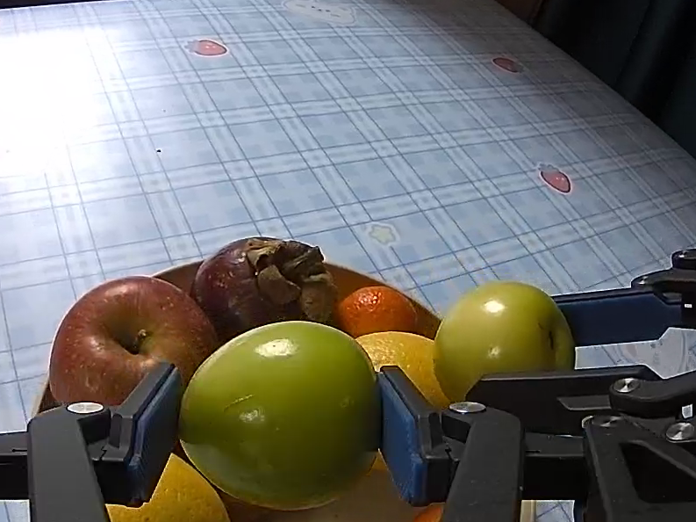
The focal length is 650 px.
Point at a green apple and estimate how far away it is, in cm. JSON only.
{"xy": [279, 415], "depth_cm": 12.8}
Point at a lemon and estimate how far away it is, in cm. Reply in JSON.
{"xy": [182, 521], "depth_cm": 17.7}
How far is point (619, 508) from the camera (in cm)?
6.6
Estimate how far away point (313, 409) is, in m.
0.129
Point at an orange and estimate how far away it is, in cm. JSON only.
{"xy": [376, 308], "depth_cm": 27.0}
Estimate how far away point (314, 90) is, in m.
0.454
